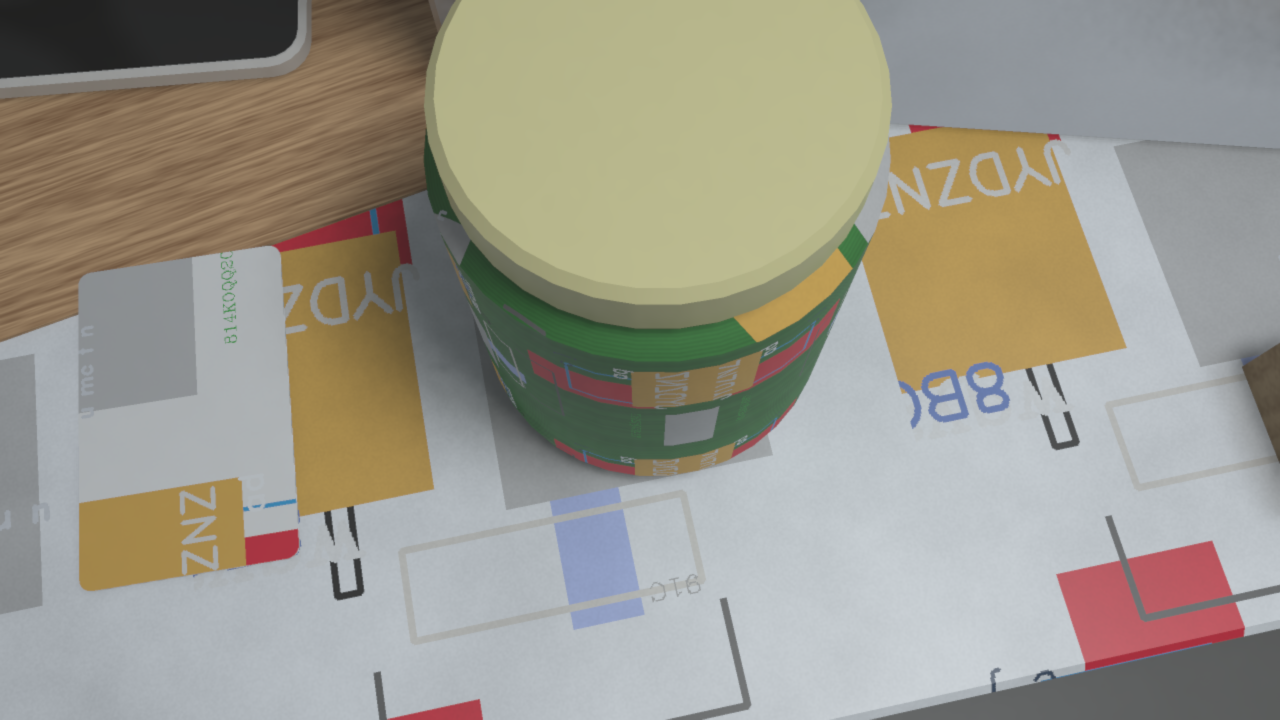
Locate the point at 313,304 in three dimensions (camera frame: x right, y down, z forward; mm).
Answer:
(-88, -15, 300)

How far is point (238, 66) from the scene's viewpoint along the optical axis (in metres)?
0.314

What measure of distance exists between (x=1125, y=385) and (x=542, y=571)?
6.24 inches

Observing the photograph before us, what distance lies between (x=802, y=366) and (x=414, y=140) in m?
0.139

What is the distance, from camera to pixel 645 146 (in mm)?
186

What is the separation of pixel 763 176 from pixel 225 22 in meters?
0.203

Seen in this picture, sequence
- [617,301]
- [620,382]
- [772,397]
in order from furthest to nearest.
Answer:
[772,397]
[620,382]
[617,301]

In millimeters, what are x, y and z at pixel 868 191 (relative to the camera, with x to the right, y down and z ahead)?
(39, -28, 188)

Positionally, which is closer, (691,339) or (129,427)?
(691,339)

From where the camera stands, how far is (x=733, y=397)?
225 millimetres

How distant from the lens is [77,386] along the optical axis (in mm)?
293

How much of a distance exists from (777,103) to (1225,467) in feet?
0.567

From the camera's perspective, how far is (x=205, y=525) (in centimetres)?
27.8

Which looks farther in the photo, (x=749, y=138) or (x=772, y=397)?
(x=772, y=397)

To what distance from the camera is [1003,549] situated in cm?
27.8

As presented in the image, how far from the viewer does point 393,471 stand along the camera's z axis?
0.285 meters

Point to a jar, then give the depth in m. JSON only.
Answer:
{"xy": [656, 208], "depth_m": 0.183}

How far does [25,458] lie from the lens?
0.939 feet
